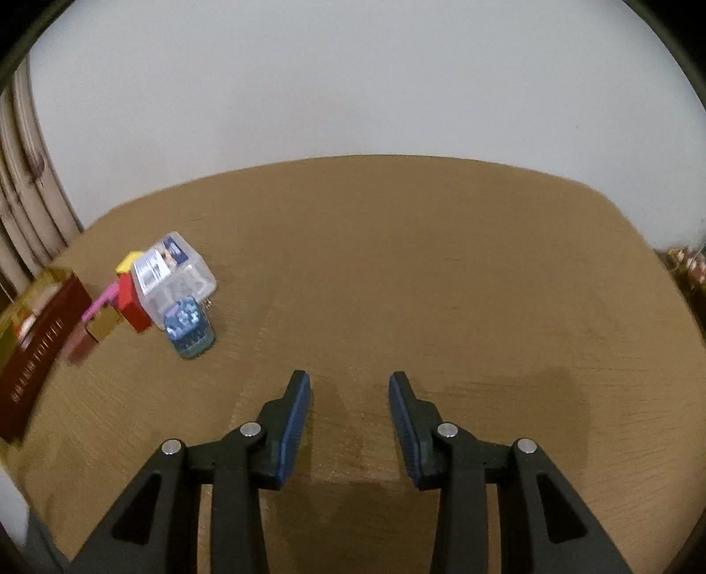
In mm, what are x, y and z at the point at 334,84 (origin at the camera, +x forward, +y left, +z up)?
(327, 32, 350)

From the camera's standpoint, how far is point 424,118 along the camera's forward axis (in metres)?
0.35

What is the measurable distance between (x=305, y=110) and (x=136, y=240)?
0.35 metres

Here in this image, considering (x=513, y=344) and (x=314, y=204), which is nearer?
(x=513, y=344)

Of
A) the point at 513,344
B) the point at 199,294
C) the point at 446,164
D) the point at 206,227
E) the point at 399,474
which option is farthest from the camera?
the point at 446,164

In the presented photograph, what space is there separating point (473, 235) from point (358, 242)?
11.2cm

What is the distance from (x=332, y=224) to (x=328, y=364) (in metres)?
0.15

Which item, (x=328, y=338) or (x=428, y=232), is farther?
(x=428, y=232)

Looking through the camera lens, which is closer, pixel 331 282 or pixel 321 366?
pixel 321 366

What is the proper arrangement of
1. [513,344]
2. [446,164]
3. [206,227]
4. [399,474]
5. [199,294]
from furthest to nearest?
[446,164] → [206,227] → [199,294] → [513,344] → [399,474]

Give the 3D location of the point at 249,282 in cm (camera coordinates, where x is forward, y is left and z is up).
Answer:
(22.2, 9.0, 1.9)

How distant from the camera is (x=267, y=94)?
34.5 centimetres

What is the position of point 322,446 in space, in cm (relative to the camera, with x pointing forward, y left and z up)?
(13.2, 1.8, -7.6)

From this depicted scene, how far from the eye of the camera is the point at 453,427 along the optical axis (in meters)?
0.08

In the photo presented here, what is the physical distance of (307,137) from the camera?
41.1 cm

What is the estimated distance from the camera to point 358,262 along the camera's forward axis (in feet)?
0.74

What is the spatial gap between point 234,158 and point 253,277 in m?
0.38

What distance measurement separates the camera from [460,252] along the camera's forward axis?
0.737 feet

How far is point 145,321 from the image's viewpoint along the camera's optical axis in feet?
0.63

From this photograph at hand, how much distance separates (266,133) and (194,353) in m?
0.42

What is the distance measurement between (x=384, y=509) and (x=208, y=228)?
33.6 centimetres

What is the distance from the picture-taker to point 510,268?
207mm

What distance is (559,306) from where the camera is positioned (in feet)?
0.58
